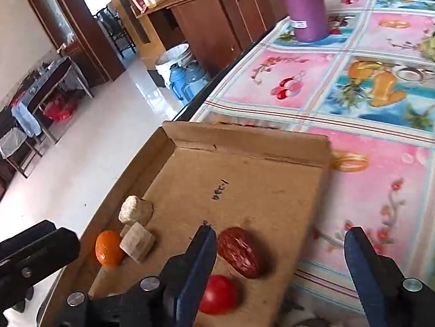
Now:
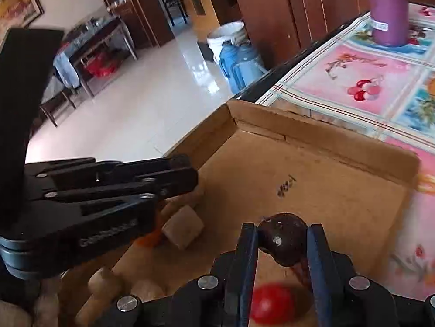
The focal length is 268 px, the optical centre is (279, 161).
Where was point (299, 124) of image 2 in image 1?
[225, 132]
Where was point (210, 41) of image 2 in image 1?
[158, 67]
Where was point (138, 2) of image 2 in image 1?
[85, 40]
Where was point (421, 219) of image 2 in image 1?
[346, 196]
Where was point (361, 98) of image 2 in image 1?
[283, 96]
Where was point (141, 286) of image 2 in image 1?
hidden
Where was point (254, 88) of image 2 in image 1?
[189, 107]
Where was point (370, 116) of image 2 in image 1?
[292, 112]
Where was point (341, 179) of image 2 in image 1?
[267, 174]
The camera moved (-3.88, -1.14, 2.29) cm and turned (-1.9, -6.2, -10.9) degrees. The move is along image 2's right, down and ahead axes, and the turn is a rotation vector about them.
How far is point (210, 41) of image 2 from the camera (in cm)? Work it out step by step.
Same point in image 1: (158, 67)
Lens distortion: too large to triangulate
Depth by eye ~ 173.1 cm
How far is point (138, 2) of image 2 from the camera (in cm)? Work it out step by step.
Same point in image 1: (85, 40)
Lens distortion: too large to triangulate
Depth by eye ~ 270.1 cm
